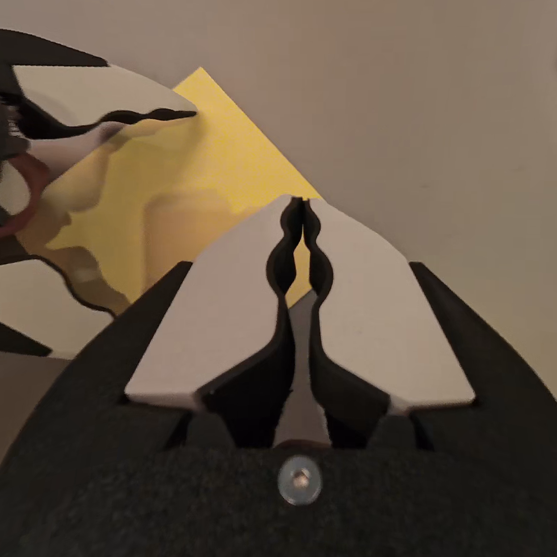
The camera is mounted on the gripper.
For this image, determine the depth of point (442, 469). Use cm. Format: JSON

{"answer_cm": 5.3}

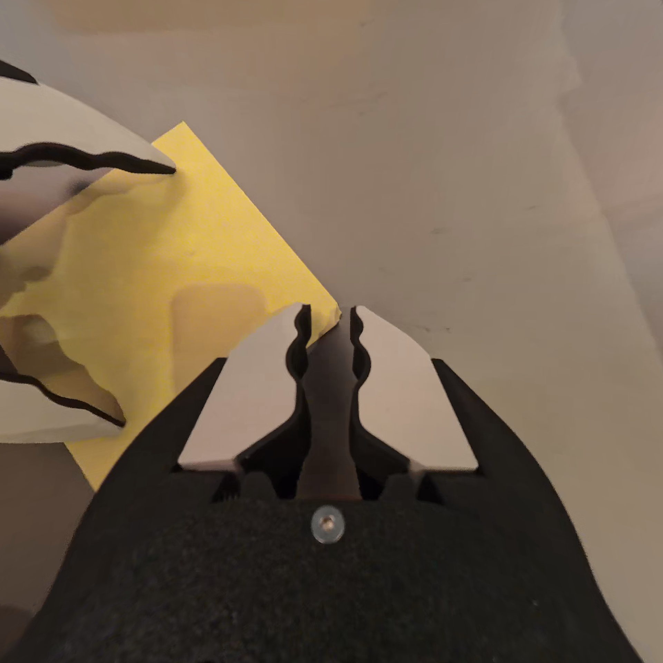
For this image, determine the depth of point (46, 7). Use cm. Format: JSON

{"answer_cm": 17.7}

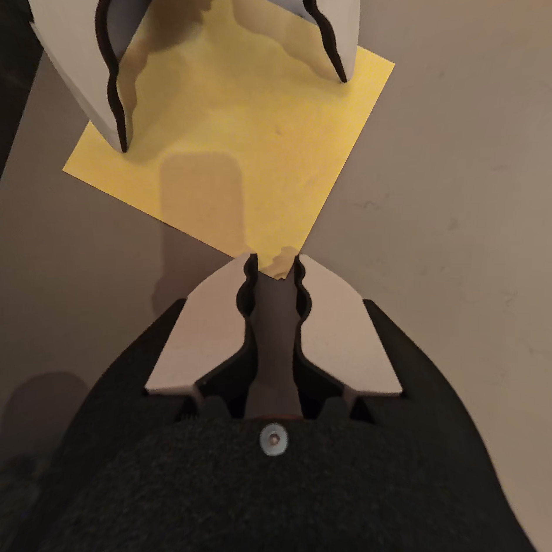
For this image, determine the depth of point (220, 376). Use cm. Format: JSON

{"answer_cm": 6.5}

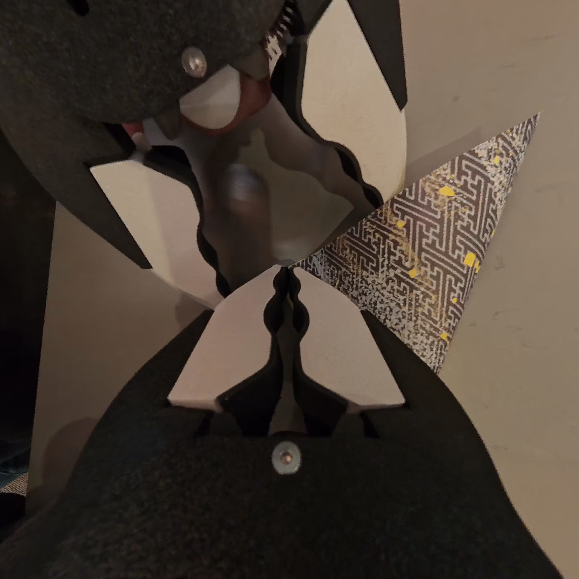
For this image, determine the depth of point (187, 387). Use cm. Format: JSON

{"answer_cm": 6.6}

